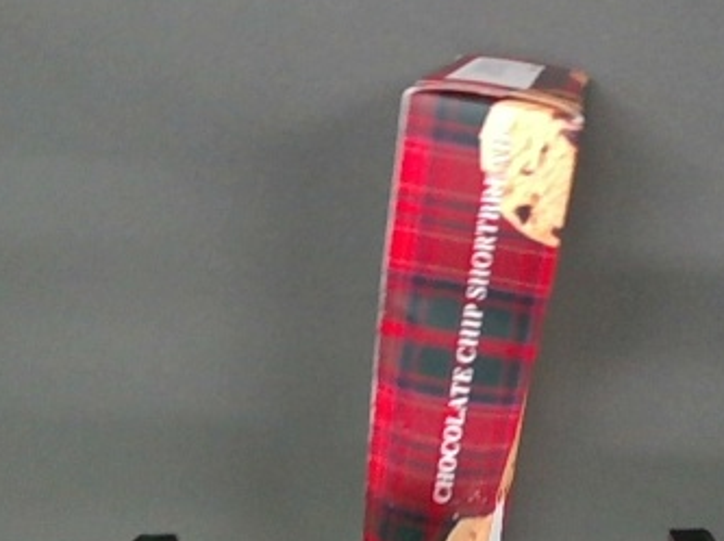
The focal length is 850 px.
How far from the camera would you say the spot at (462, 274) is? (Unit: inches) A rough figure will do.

8 in

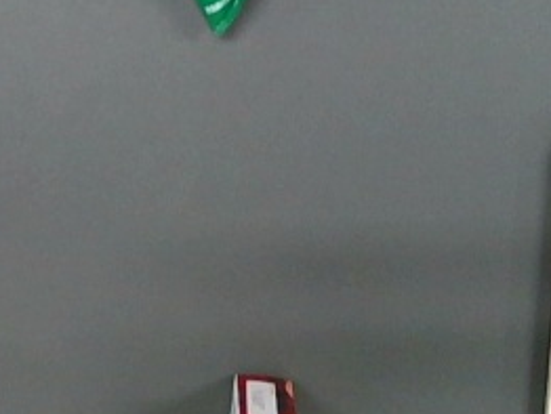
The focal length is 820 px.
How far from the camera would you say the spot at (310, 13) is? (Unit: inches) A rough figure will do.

22 in

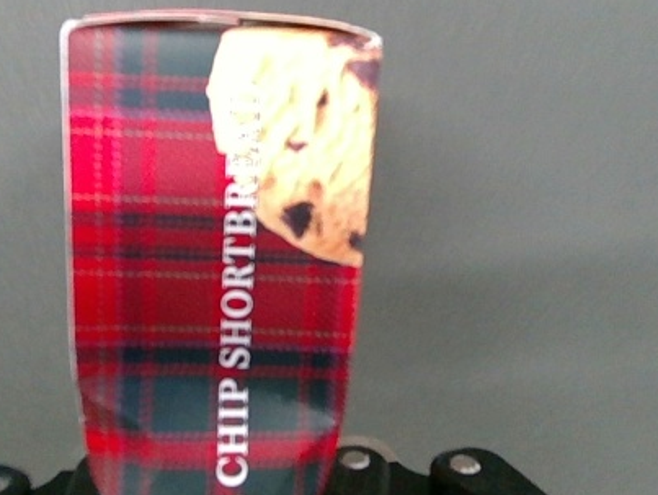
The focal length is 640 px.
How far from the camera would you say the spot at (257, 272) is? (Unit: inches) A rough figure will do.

3 in

